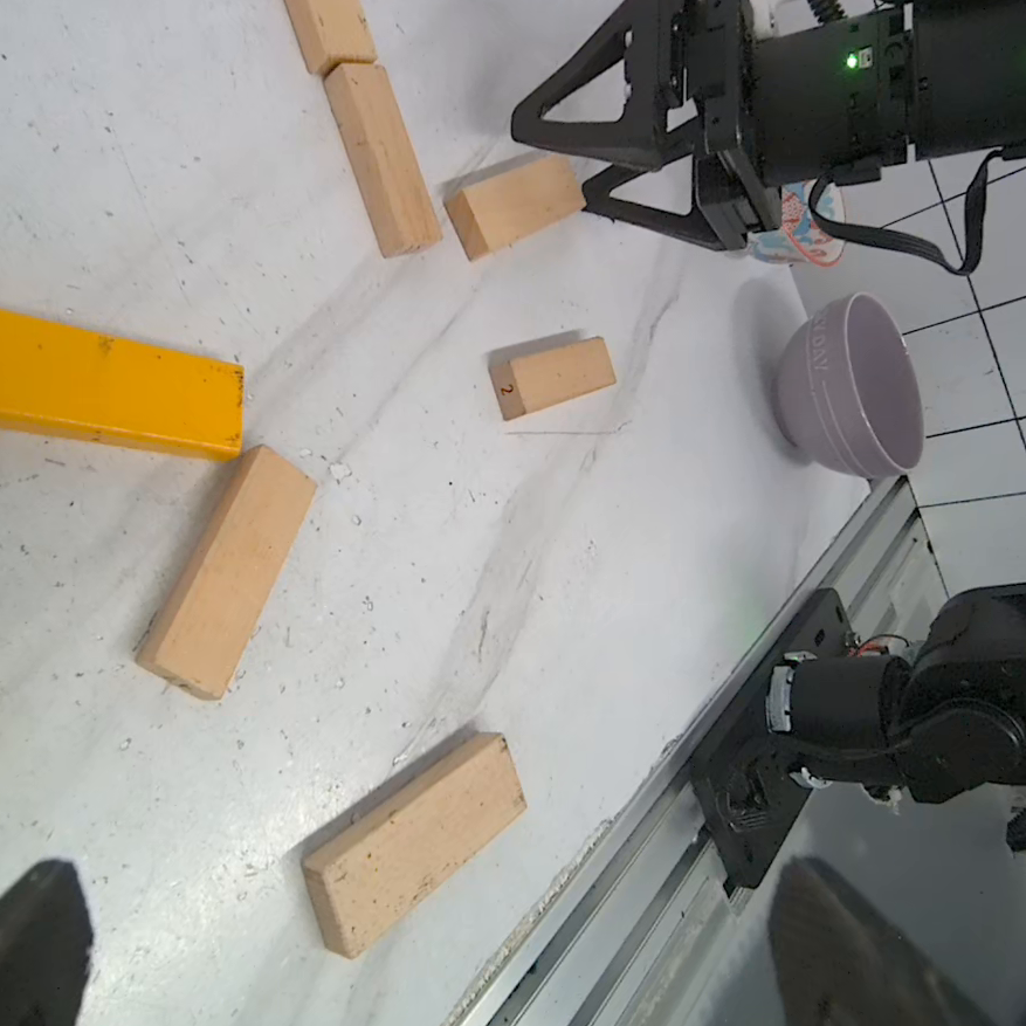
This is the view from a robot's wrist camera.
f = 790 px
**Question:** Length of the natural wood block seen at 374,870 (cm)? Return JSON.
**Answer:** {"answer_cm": 9.0}

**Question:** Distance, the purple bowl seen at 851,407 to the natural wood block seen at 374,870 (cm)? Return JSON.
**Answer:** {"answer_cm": 38.8}

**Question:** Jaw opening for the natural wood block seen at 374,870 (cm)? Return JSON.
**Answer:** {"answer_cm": 3.5}

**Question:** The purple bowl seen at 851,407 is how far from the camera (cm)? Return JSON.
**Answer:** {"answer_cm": 48.0}

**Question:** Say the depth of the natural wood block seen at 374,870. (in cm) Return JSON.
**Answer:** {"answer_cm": 25.9}

